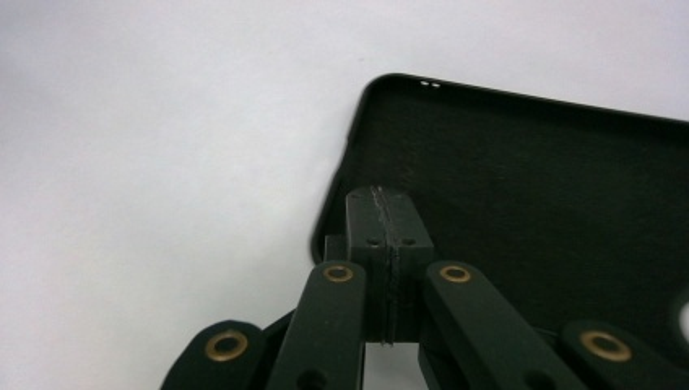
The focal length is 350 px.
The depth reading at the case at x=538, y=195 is 102 millimeters.
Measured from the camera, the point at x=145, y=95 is 150 millimeters away.
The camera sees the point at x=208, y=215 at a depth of 124 millimeters.
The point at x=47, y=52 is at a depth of 167 millimeters.
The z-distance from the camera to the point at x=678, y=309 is 99 millimeters.
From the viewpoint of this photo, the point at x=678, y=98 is 127 millimeters away.
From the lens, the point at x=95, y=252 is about 122 millimeters away.
